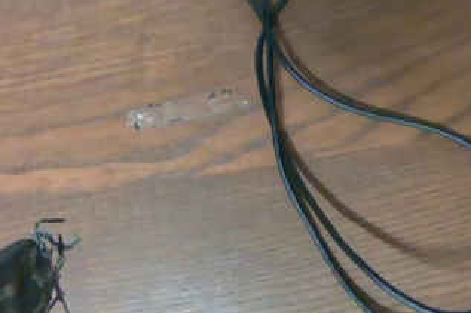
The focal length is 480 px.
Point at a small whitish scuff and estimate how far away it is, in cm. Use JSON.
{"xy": [198, 107], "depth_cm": 32.4}
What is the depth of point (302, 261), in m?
0.298
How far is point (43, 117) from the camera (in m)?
0.328
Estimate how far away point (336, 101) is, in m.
0.318
